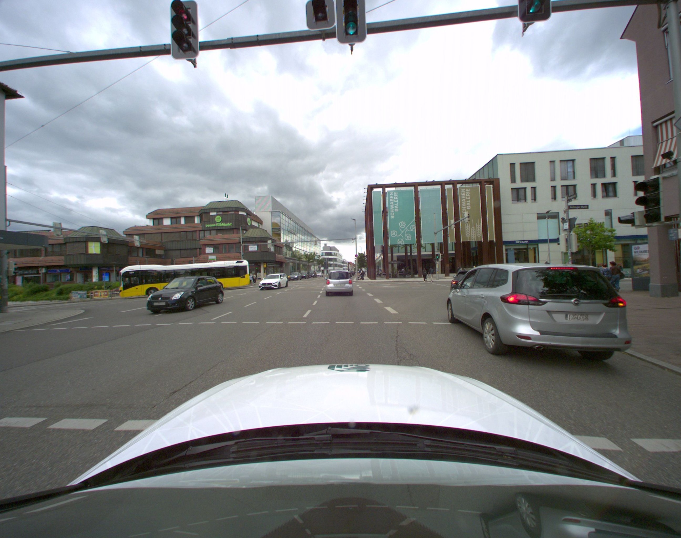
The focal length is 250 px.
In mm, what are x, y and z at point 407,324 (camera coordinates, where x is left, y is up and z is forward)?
(-1677, -1520, 6892)

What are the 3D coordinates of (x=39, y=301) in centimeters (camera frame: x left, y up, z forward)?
(3983, -432, 3322)

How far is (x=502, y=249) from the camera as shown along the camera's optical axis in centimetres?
3355

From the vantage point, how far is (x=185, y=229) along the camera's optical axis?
50.2 m

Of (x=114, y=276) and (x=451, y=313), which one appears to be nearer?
(x=451, y=313)

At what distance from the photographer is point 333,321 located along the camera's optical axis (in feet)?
25.1

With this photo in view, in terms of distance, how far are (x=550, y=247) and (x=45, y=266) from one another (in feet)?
239

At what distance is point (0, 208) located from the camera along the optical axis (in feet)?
38.3

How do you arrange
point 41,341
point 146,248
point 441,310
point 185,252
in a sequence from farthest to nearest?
point 185,252 > point 146,248 > point 441,310 > point 41,341

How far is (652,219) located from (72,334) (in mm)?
13713

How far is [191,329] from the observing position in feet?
22.3

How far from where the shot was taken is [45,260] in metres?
37.4

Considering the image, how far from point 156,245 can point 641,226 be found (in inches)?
2406

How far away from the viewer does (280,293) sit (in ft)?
58.8

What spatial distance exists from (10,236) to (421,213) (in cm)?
3458

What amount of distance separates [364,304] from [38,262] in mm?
52336

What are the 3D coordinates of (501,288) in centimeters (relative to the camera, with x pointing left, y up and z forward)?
(-273, -37, 446)

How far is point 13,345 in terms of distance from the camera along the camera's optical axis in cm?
608

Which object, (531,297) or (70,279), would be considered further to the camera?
(70,279)

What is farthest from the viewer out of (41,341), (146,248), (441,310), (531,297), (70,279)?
(146,248)

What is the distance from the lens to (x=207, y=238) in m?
44.9

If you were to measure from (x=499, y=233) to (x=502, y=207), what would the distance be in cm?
472

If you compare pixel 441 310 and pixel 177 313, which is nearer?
pixel 441 310
